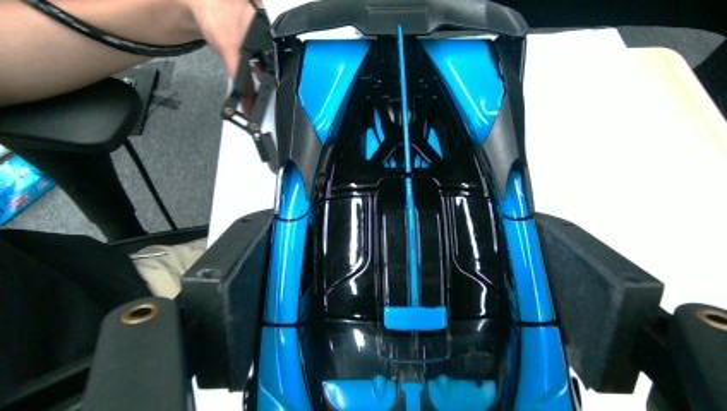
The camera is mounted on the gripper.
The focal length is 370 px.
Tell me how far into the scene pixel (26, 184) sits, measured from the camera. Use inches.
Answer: roughly 42.5 inches
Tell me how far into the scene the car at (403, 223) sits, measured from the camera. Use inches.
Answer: roughly 3.2 inches
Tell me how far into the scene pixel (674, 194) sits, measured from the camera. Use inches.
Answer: roughly 14.8 inches
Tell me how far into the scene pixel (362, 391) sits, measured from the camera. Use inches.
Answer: roughly 3.0 inches
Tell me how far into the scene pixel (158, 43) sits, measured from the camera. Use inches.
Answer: roughly 13.5 inches
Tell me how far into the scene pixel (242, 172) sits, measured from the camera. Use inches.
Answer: roughly 14.9 inches
